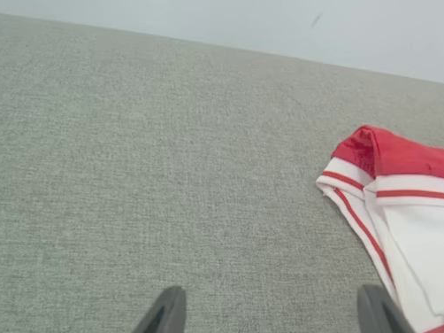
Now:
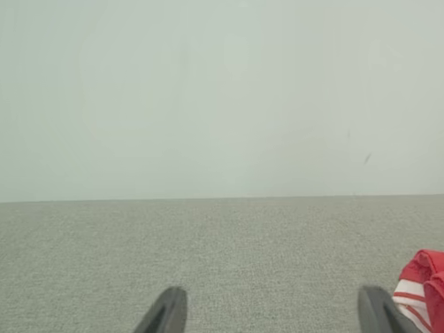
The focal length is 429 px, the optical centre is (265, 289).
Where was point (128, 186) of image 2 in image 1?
[23, 3]
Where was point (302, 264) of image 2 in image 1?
[223, 124]
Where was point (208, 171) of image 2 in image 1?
[127, 0]
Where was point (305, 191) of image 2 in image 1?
[243, 48]
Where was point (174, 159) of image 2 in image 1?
out of view
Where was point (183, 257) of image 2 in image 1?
[76, 94]
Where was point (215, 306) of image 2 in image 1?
[109, 160]
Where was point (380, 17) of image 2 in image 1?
out of view
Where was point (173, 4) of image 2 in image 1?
out of view
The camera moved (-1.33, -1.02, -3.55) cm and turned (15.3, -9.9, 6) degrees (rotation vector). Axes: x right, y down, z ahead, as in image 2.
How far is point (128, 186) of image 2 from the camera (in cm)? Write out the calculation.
Same point in image 1: (23, 3)
Lens distortion: too large to triangulate
Depth by eye ≈ 63.1 cm
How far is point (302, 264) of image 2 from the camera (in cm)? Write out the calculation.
Same point in image 1: (223, 124)
Lens distortion: small
Without the rotation = (223, 124) rotated by (-15.3, 9.9, -6) degrees = (288, 247)
Shift in y = 247 - 264 = -17 px
Pixels from centre = 247 - 289 = -42 px
Depth = (focal length · move down - pixels from centre · move ahead) / shift = (429 · (-1.02) - (-42) · (-3.55)) / (-17) = (-437.58 - 149.1) / (-17) = -586.68 / (-17) = 34.5 cm
